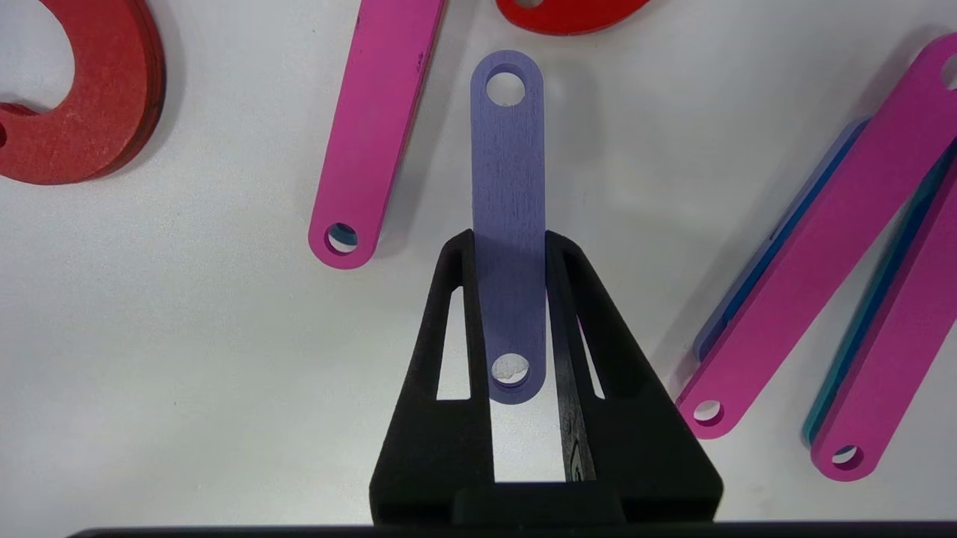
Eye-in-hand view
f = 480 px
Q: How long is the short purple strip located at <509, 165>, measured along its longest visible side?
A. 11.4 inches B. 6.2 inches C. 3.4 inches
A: C
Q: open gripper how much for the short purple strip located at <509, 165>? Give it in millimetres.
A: 18 millimetres
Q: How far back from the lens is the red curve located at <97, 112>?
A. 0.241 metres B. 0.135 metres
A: B
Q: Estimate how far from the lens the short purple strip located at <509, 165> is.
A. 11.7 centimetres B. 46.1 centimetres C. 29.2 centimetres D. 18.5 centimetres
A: A
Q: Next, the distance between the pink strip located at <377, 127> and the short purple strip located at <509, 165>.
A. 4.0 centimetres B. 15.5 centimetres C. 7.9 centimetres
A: A
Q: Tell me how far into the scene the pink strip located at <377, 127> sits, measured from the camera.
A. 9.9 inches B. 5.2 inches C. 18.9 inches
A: B
